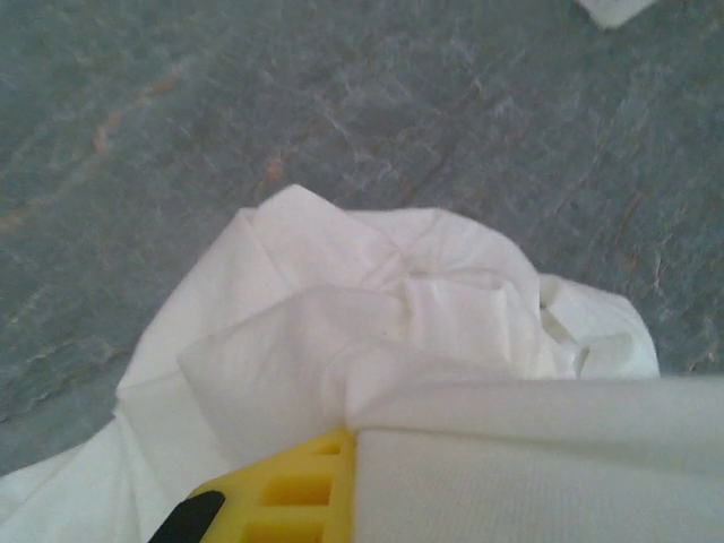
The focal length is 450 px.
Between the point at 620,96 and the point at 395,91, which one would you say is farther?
the point at 620,96

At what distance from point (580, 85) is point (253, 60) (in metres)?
0.29

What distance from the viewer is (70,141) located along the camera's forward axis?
0.29 meters

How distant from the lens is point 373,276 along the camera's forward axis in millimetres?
235

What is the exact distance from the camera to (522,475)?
0.215 feet

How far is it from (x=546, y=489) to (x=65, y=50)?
15.04 inches

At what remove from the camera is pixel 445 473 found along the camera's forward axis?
2.70 inches

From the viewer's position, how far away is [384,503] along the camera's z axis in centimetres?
6.0

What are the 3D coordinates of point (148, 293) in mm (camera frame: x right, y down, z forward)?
(-125, 13, 266)

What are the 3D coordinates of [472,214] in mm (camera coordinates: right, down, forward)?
(87, -44, 334)

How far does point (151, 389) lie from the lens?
20.9 cm

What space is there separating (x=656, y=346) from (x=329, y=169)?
0.28 metres

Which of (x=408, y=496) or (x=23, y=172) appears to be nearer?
(x=408, y=496)

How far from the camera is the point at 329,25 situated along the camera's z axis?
1.195ft

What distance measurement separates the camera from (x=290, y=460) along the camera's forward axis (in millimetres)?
73

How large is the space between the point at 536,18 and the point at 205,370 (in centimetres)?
43.9

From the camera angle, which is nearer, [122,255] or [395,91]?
[122,255]

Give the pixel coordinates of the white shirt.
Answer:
(373, 341)
